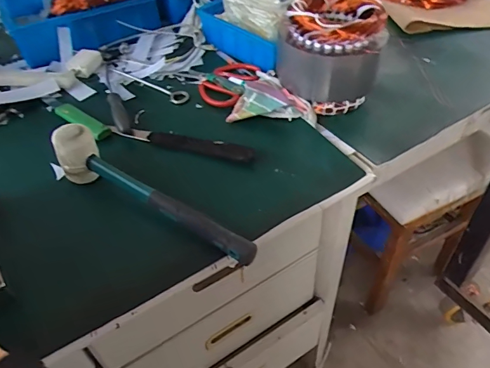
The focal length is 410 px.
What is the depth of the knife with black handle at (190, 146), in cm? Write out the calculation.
Opposite edges: (110, 129), (255, 156)
Physical size ≈ 21.0 cm
Size in the image = sqrt((255 - 110)^2 + (156 - 129)^2) = 147 px
Depth = focal length * physical size / size in the image = 410 * 21.0 / 147 = 58.6 cm
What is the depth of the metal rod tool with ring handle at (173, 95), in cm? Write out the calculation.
Opposite edges: (109, 70), (189, 96)
Physical size ≈ 14.2 cm
Size in the image = sqrt((189 - 109)^2 + (96 - 70)^2) = 84 px
Depth = focal length * physical size / size in the image = 410 * 14.2 / 84 = 69.3 cm
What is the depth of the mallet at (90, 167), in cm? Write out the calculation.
Opposite edges: (53, 131), (247, 265)
Physical size ≈ 27.8 cm
Size in the image = sqrt((247 - 53)^2 + (265 - 131)^2) = 236 px
Depth = focal length * physical size / size in the image = 410 * 27.8 / 236 = 48.3 cm
